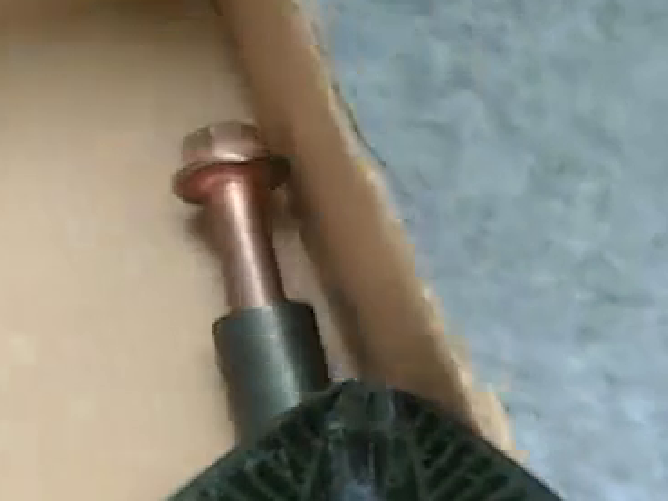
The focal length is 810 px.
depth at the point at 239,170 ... 15cm.
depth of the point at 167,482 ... 15cm.
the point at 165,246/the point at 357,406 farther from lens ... The point at 165,246.
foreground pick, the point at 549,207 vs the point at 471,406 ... The point at 471,406.
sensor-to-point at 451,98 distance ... 16cm.
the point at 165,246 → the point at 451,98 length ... 6cm.
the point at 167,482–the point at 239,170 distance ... 6cm.
